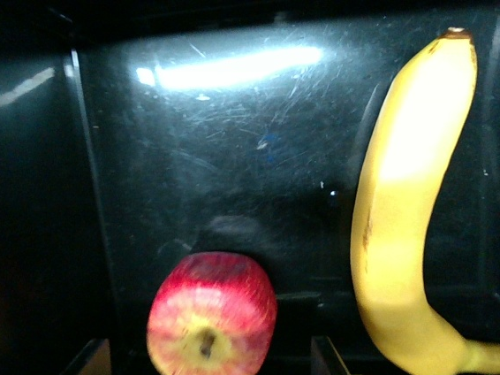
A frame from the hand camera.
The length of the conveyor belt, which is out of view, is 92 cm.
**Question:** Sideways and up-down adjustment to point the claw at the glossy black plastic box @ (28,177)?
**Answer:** Left: 3.5 inches and up: 3.2 inches

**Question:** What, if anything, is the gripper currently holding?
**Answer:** The gripper does not appear to be holding anything.

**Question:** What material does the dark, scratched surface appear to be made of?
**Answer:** It appears to be made of glossy plastic.

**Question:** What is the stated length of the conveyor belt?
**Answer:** The stated length of the conveyor belt is 92 cm.

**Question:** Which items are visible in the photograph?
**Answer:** An apple, a banana, a dark container and gripper fingertips

